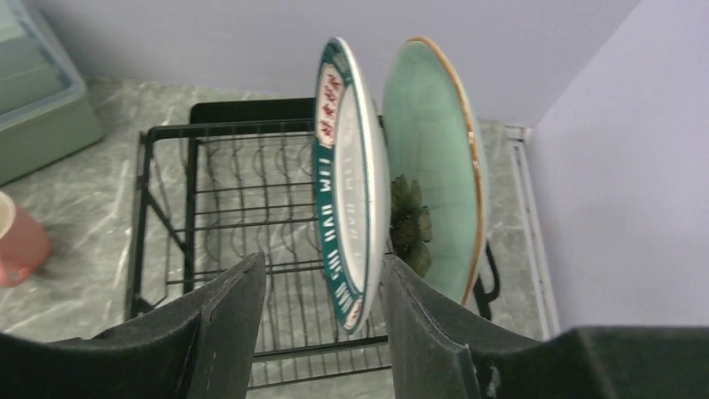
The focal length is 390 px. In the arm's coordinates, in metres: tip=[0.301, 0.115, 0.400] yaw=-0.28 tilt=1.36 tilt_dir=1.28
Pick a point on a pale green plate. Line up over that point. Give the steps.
Pale green plate: at (437, 160)
Going straight down, the gripper lands at: (312, 373)
Error right in the picture ~ 0.076 m
Error up in the picture ~ 0.100 m
Picture right, in the arm's axes = (cos(yaw), sin(yaw)) = (cos(-0.28), sin(-0.28)) = (0.961, -0.276)
Picture up, in the arm's axes = (-sin(yaw), cos(yaw)) = (0.276, 0.961)
Move = error right * picture right + error up * picture up = 0.076 * (0.961, -0.276) + 0.100 * (0.276, 0.961) = (0.101, 0.075) m
Goal = tip + move = (0.301, 0.115) + (0.101, 0.075) = (0.402, 0.190) m
Length of the move = sqrt(0.101**2 + 0.075**2) = 0.126 m
Lined up to begin with (within 0.02 m)? 0.126 >= 0.02, so no
